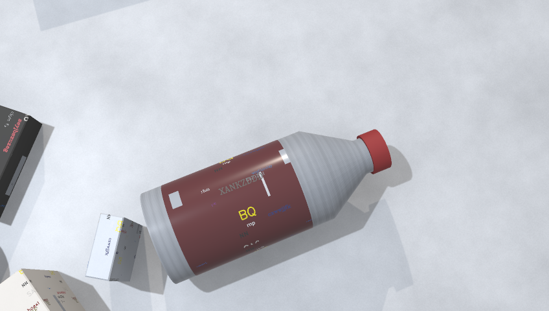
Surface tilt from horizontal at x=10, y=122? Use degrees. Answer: 0
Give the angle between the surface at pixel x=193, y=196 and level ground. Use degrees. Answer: 22
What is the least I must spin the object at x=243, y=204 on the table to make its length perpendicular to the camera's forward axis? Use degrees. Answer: 22
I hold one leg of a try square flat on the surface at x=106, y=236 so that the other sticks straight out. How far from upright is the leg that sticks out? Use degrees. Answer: 0
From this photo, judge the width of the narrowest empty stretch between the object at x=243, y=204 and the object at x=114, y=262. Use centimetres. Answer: 1.4
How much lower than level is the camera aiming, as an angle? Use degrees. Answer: 77
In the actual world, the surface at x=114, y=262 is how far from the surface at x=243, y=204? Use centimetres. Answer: 9.3
